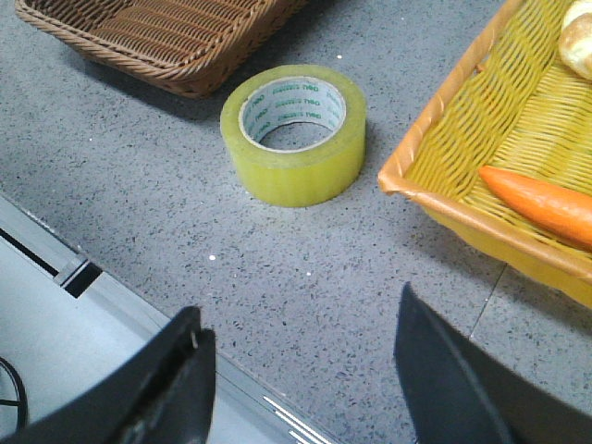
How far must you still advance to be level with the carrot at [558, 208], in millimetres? 168 millimetres more.
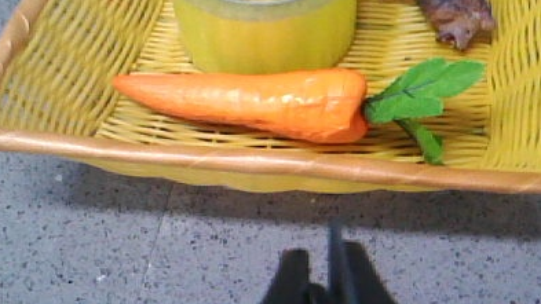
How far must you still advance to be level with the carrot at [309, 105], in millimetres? 217 millimetres more.
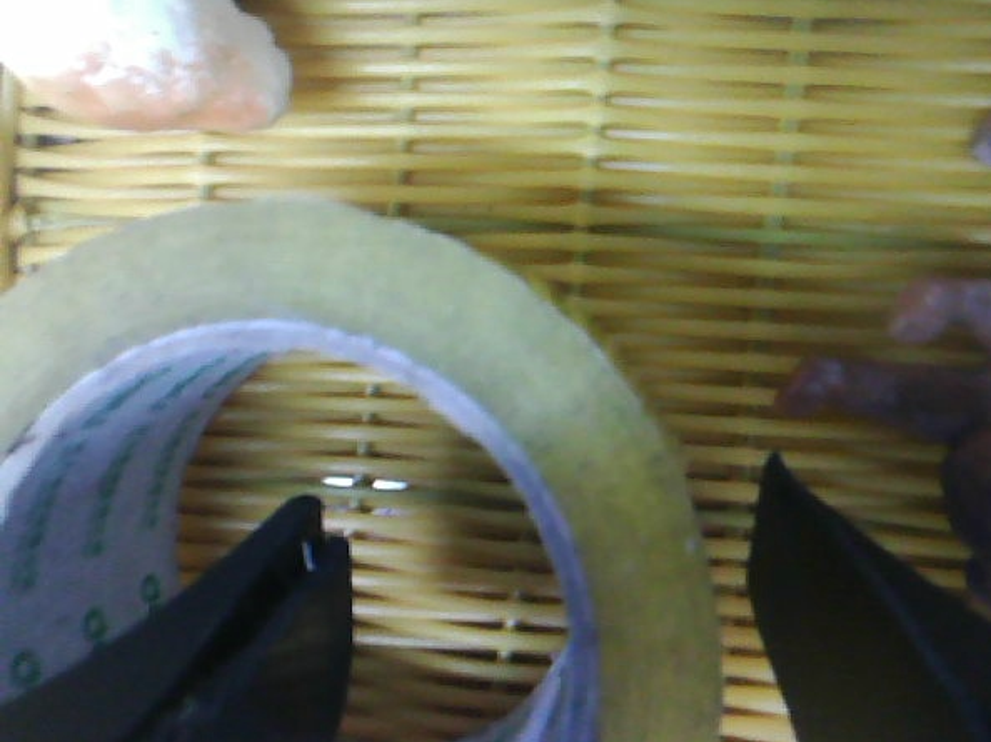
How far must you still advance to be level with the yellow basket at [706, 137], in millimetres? 45 millimetres more.
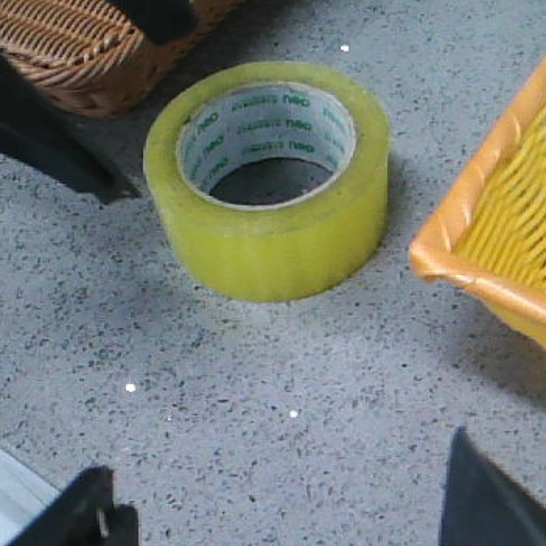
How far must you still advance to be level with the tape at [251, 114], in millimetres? 291 millimetres more.
